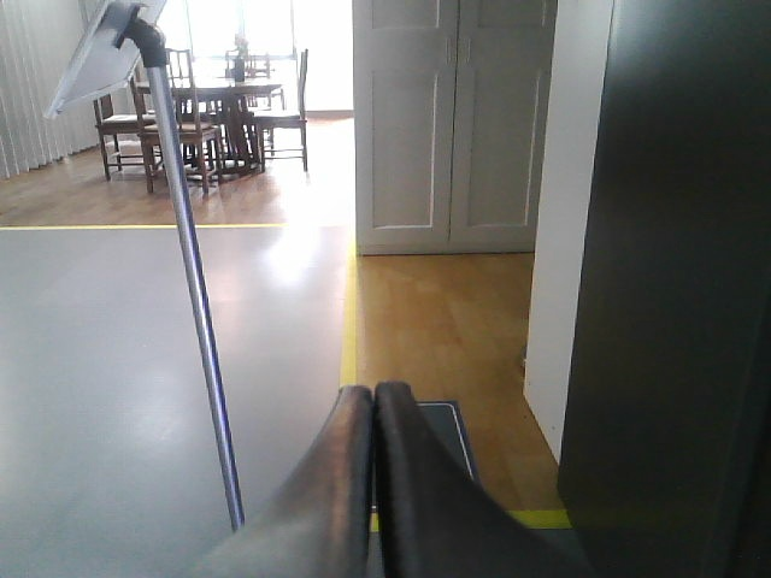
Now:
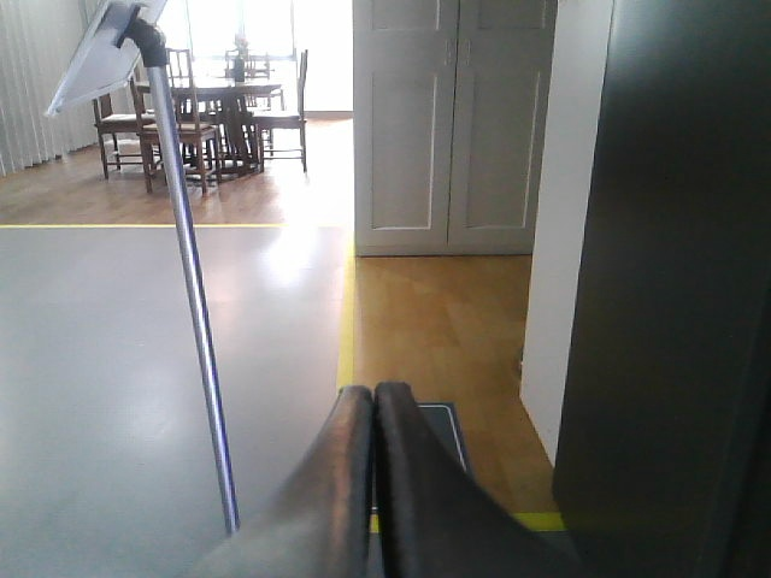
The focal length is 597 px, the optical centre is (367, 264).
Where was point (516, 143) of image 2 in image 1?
[517, 141]
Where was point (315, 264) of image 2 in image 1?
[316, 263]
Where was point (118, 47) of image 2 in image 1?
[118, 47]
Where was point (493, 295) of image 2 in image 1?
[495, 293]
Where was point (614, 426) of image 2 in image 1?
[618, 424]
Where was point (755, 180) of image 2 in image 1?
[758, 177]
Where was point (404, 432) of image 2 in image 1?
on the gripper
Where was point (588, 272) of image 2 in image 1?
[590, 270]
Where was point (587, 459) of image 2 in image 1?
[590, 457]
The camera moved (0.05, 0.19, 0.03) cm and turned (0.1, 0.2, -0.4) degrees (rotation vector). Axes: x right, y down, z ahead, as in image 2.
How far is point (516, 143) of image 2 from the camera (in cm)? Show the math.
Match in image 1: (517, 141)
Lens distortion: small
Without the rotation = (517, 141) rotated by (-0.1, -0.2, 0.4) degrees = (516, 143)
Disparity in x = 516 - 516 = 0 px, too small to triangulate
Estimated depth ≈ 254.3 cm
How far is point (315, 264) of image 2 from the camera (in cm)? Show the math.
Match in image 1: (316, 263)
Lens distortion: small
Without the rotation = (316, 263) rotated by (-0.1, -0.2, 0.4) degrees = (314, 264)
Disparity in x = 314 - 315 = -1 px, too small to triangulate
Estimated depth ≈ 271.9 cm
